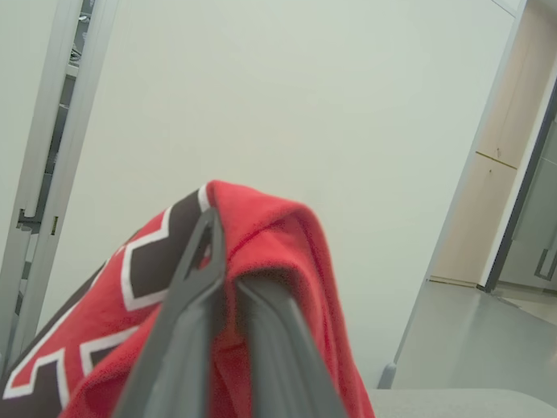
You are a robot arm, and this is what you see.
How far does the camera sit from the point at (55, 177) (mm)? Return JSON. -> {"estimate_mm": 624}
Work out how far the point at (486, 67) is from the camera's viewpoint. In mm, please. Return JSON. -> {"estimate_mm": 1087}
Distance between the point at (378, 370) and the point at (441, 44) please
In mm, please. Return JSON. -> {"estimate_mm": 864}
